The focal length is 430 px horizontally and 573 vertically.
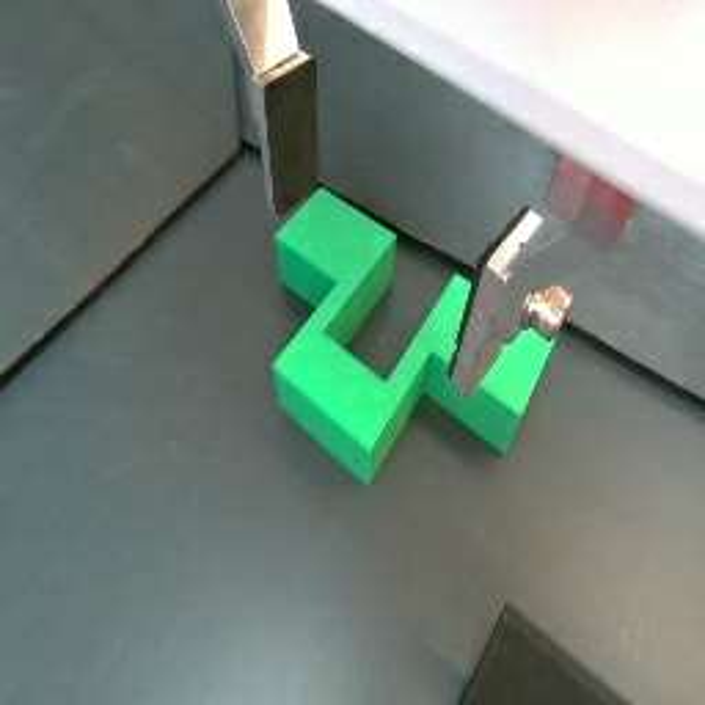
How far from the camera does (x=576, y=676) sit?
149mm

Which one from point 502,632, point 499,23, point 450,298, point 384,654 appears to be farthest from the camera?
point 450,298

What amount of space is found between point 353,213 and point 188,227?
0.127 m

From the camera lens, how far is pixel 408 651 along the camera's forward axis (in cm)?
18.7

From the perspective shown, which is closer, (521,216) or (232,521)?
(521,216)

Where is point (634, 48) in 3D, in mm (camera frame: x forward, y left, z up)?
(61, -41, 33)

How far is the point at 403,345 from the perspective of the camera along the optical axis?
0.264 metres

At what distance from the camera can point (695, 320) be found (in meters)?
0.235

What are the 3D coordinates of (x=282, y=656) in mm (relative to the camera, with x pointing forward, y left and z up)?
(187, 27, -99)

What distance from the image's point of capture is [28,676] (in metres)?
0.184

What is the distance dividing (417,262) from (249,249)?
0.118 m

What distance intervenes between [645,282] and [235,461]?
0.792 feet

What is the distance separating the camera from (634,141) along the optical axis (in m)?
0.060

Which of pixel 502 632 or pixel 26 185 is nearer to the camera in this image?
pixel 502 632

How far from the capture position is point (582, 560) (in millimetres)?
204

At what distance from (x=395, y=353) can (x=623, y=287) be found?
135 mm

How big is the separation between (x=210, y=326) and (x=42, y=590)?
0.133 metres

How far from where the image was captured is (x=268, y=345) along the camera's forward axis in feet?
0.869

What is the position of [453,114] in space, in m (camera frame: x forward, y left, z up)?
(0.283, -0.072, 0.119)

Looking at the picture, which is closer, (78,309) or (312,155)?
(312,155)

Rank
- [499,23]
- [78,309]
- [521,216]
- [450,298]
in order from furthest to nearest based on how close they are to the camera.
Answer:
[78,309], [450,298], [521,216], [499,23]

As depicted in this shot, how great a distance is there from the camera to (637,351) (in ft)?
0.807

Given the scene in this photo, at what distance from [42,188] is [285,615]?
239 millimetres
